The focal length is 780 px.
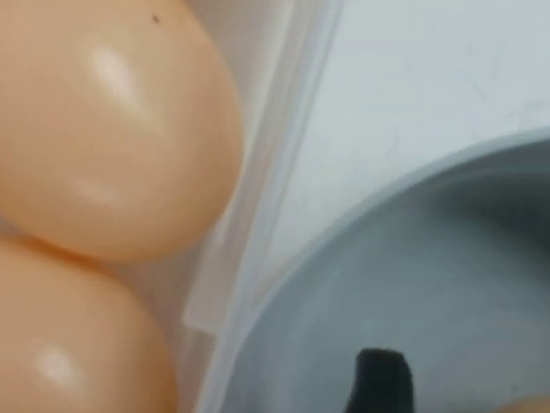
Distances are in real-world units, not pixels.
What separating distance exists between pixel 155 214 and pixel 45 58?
0.029m

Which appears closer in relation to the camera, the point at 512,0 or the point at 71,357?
the point at 71,357

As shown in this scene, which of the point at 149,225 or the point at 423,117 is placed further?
the point at 423,117

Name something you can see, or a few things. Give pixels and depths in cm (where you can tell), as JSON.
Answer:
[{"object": "round grey-blue bowl", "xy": [526, 263], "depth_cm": 16.5}, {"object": "clear plastic egg box", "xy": [276, 148]}]

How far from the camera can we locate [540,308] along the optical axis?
167 mm

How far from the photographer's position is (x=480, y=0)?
0.166 m

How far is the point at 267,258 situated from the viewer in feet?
0.575

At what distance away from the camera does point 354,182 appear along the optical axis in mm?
171

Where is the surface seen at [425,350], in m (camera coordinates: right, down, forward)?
(0.033, 0.032, 0.168)

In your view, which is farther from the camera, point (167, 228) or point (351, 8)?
point (351, 8)

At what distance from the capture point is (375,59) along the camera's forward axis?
16.8 centimetres

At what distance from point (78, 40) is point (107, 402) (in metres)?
0.059

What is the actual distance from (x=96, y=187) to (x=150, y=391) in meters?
0.038

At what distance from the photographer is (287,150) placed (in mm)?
170

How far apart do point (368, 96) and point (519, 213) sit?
4.1cm

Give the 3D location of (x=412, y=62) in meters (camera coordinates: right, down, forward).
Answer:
(0.029, -0.031, 0.168)

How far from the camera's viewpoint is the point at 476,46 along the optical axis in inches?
6.56

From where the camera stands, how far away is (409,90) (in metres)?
0.168
